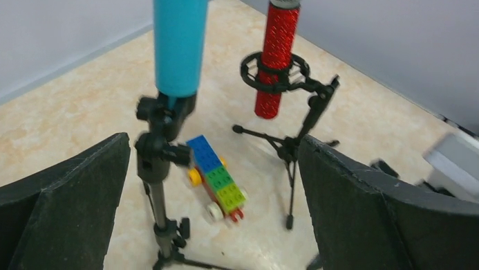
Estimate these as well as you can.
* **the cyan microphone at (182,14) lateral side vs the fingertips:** Left.
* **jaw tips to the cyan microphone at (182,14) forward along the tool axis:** 6.8 cm.
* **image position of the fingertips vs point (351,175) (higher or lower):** Higher.
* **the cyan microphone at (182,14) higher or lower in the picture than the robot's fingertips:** Higher.
